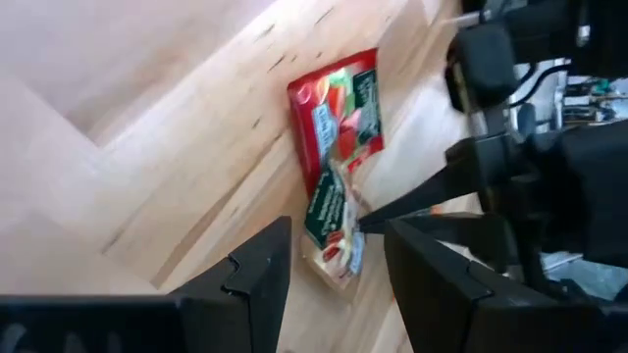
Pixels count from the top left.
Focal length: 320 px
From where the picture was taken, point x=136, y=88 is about 102 mm away.
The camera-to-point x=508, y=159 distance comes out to 165 mm.
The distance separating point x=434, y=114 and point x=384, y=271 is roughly 149 mm.
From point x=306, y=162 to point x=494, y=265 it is 112 mm.
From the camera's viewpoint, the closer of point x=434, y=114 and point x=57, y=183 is point x=57, y=183.
